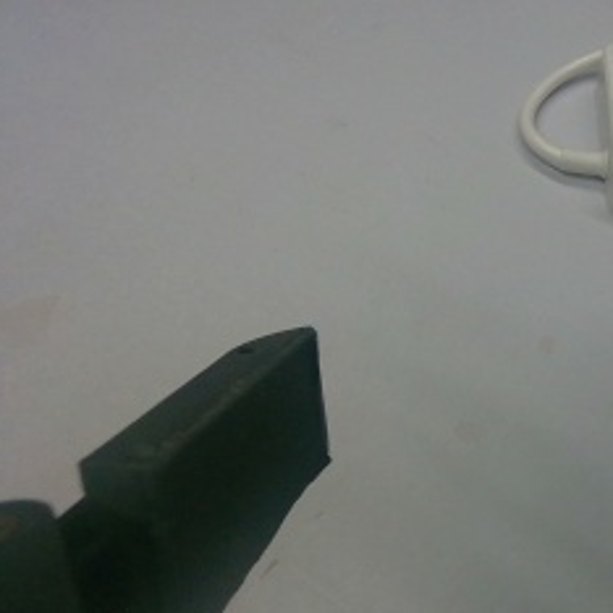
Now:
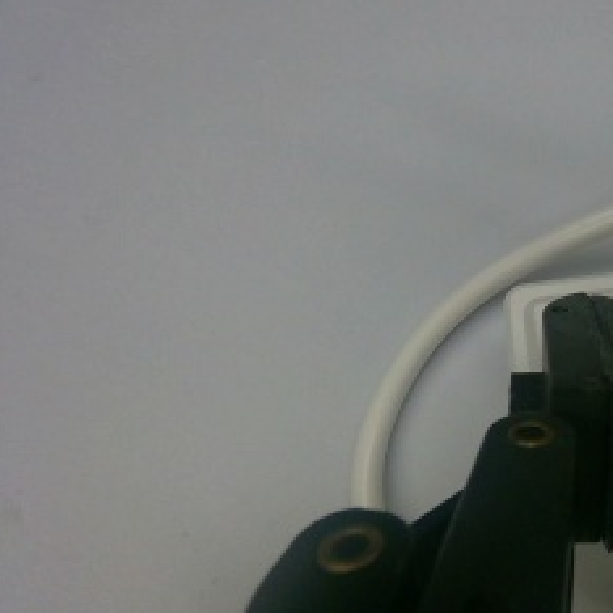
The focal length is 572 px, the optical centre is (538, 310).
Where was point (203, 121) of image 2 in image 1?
out of view
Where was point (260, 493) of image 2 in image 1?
[468, 128]
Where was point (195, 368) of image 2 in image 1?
[433, 84]
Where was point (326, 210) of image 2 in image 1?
[502, 38]
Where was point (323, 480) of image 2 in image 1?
[500, 127]
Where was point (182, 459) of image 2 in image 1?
[428, 113]
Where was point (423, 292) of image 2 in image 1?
[552, 71]
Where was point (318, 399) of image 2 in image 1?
[498, 101]
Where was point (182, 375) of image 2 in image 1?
[427, 86]
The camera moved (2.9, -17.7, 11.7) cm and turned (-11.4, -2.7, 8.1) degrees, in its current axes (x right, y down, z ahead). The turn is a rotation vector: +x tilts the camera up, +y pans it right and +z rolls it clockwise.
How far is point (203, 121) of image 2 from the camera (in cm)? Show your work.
In image 1: out of view, so can't triangulate
Depth ≈ 17.5 cm
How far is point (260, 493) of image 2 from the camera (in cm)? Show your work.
In image 1: (468, 128)
Lens distortion: small
Corrected for the turn = (468, 128) rotated by (11.4, 2.7, -8.1) degrees = (455, 5)
Parallax in y = 5 − 493 = -488 px
Pixels from centre = 5 − 310 = -305 px
Depth = (focal length × move down − pixels from centre × move ahead) / parallax = (572 × (-17.7) − (-305) × 11.7) / (-488) = (-10124.4 − (-3568.5)) / (-488) = -6555.9 / (-488) = 13.4 cm
